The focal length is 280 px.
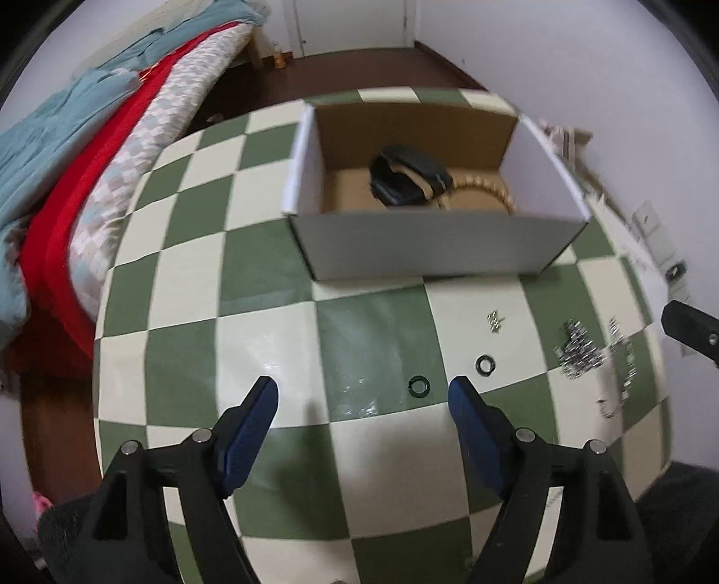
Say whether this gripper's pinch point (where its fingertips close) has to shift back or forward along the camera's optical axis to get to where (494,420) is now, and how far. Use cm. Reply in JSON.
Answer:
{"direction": "back", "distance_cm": 5.1}

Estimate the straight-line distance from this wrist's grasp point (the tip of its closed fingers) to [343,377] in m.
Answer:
0.037

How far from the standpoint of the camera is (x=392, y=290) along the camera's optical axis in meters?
0.185

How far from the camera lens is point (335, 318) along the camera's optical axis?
0.588 feet

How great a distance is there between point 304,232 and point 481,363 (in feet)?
0.436

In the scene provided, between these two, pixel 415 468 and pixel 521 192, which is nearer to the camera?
pixel 415 468

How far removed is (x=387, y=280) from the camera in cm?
18.7

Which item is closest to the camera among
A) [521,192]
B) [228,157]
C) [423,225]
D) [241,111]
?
[423,225]

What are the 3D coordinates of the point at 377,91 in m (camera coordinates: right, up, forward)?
(0.022, 0.295, 0.297)

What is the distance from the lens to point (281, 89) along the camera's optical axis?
3.795 ft

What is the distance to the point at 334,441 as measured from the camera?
0.492 feet

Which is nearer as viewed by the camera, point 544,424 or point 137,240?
point 544,424

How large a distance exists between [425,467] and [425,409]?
0.121 feet

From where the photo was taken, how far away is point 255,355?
0.171m

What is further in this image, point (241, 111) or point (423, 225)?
point (241, 111)

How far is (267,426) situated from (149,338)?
16.0 centimetres

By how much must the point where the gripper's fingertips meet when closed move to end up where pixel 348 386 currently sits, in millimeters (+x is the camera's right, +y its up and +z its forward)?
(-8, -15, 32)

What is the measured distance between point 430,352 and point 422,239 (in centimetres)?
7.0

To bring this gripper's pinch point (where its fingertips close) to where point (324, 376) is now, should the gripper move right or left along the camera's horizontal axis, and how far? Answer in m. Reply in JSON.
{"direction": "left", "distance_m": 0.023}

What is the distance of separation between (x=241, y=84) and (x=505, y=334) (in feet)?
6.728

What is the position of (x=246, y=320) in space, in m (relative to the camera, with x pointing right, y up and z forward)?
(-0.080, -0.011, 0.181)

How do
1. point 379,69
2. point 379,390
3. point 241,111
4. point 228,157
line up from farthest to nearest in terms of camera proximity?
point 379,69 → point 241,111 → point 228,157 → point 379,390

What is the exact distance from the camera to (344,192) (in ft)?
0.715

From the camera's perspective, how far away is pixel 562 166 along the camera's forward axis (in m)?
0.137

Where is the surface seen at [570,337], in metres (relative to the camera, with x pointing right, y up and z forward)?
(0.160, -0.025, 0.165)

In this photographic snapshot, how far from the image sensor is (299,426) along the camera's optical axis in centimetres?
15.4

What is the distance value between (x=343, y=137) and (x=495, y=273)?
0.534 ft
